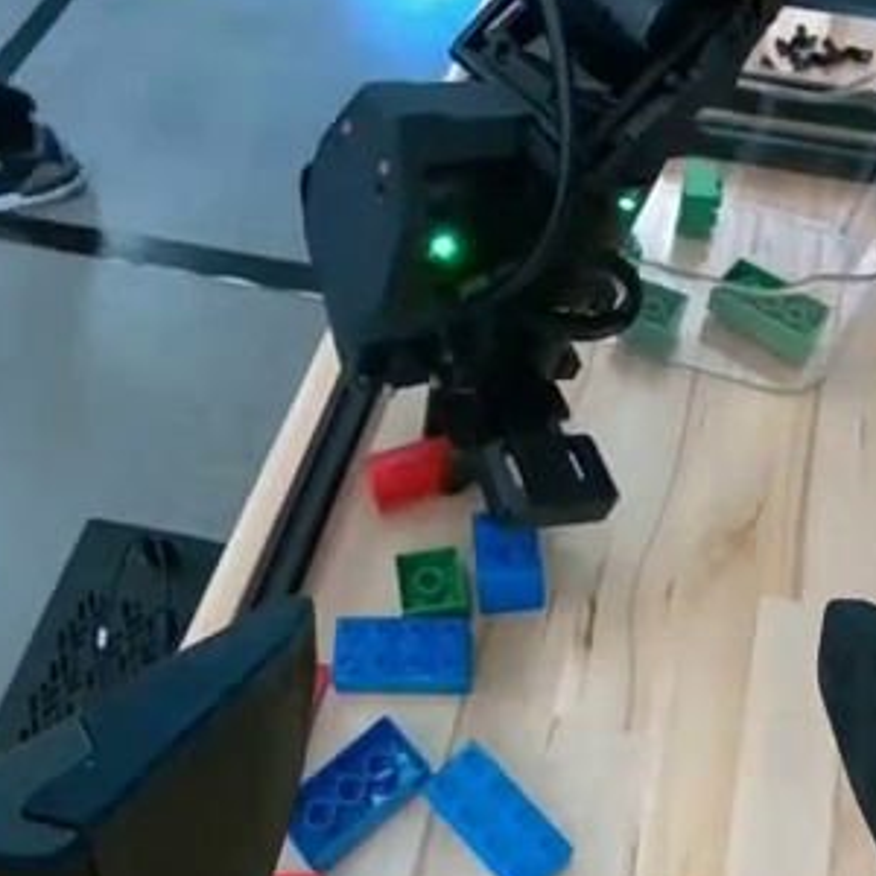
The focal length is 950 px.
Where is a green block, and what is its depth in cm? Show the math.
Pixel: (778, 319)
Edge pixels: (720, 290), (817, 338)
Apparent size = √((817 − 720)² + (338 − 290)²) = 108 px
Physical size ≈ 6.1 cm
Depth = focal length × physical size / apparent size = 950 × 6.1 / 108 = 53.7 cm
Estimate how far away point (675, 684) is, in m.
0.451
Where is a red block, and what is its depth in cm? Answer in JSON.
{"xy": [407, 471], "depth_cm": 49.3}
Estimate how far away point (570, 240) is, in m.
0.350
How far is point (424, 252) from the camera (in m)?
0.304
